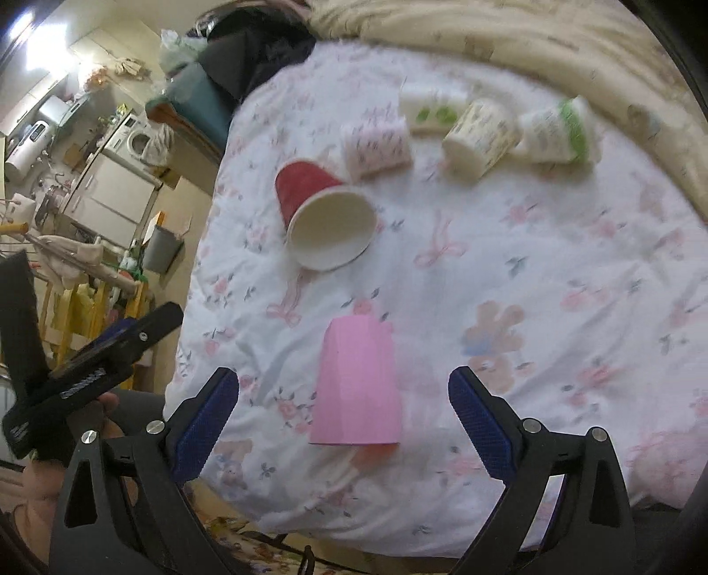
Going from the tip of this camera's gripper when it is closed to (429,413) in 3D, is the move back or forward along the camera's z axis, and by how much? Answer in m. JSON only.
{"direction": "forward", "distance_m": 0.059}

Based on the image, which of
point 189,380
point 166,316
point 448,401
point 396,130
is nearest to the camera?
point 166,316

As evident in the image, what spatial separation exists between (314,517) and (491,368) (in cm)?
20.1

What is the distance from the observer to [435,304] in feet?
0.729

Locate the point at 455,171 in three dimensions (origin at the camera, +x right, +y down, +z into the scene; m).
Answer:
(0.121, -0.132, 0.254)

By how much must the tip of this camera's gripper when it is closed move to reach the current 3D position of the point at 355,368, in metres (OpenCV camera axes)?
(0.007, 0.013, 0.051)

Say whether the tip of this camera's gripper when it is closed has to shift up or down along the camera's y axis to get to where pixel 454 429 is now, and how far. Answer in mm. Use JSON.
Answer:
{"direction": "down", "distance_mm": 62}

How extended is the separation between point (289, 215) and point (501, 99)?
324 millimetres

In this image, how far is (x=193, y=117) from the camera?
0.423m

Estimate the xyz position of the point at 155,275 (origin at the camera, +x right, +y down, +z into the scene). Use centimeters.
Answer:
(-121.3, -12.3, 146.5)

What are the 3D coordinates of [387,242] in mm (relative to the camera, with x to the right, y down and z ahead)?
(44, -52, 265)

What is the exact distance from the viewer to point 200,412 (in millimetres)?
78

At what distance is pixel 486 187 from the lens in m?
0.235

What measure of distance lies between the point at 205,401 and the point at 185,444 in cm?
2.2

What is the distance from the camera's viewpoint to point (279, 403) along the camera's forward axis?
24.7 centimetres

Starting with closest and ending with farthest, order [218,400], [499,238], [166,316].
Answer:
1. [218,400]
2. [166,316]
3. [499,238]

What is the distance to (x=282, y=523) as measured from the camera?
0.196 m

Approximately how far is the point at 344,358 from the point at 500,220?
0.189m

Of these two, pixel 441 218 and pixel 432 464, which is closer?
pixel 432 464

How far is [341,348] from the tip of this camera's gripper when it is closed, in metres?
0.061

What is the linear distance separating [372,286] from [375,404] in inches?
4.74

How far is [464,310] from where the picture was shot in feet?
0.684

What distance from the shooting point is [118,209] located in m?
1.727

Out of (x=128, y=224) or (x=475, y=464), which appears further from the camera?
(x=128, y=224)

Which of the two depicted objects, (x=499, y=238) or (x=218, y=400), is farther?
(x=499, y=238)

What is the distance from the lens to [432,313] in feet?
0.723

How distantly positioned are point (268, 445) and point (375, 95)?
511mm
